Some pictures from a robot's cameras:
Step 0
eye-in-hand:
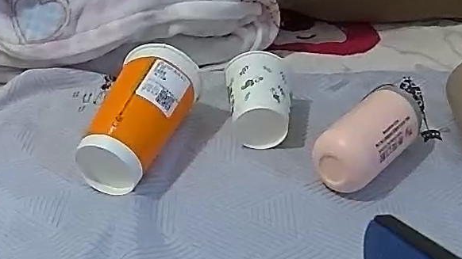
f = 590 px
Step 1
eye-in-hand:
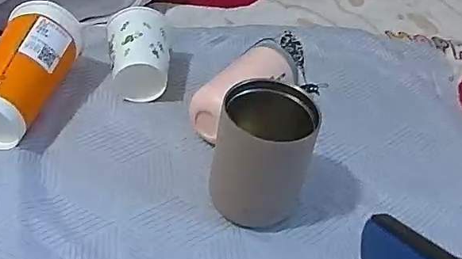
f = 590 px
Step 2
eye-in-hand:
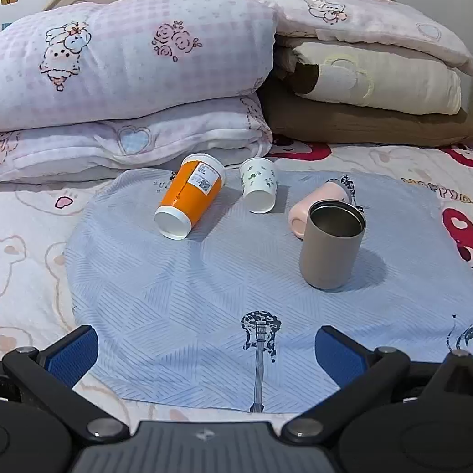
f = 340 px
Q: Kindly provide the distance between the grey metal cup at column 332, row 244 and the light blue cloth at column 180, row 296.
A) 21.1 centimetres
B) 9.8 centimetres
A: A
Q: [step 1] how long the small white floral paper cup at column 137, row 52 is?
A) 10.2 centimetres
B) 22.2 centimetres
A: A
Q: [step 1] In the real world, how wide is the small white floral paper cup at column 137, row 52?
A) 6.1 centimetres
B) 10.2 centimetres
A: A
